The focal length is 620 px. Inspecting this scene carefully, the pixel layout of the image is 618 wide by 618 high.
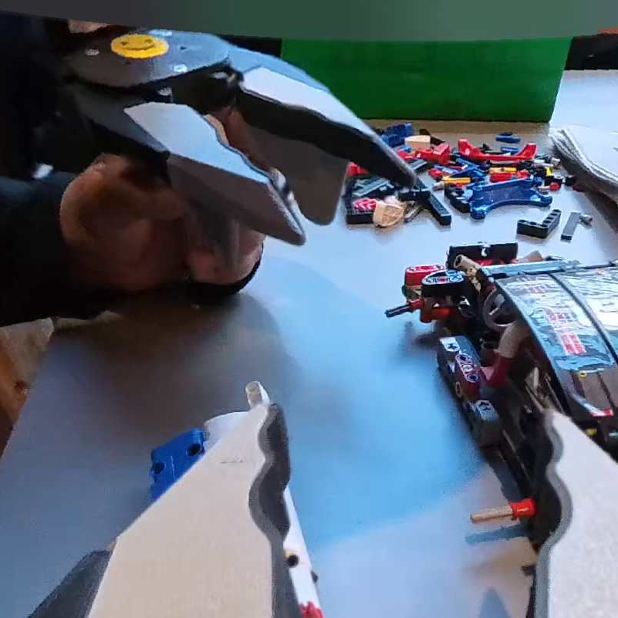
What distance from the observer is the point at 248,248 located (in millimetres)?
368

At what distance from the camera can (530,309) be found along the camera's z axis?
0.234 m

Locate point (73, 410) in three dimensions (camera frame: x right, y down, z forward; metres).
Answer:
(-0.109, 0.052, 0.316)

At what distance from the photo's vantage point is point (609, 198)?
1.712 ft

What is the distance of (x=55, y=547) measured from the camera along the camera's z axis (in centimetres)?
23.9

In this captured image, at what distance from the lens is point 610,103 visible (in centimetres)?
77.9

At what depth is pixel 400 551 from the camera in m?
0.220

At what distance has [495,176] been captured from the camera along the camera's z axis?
0.547m

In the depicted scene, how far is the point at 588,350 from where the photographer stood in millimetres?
212

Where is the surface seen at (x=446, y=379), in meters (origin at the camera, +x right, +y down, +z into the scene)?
(0.072, 0.037, 0.315)

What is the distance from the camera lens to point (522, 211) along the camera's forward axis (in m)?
0.507
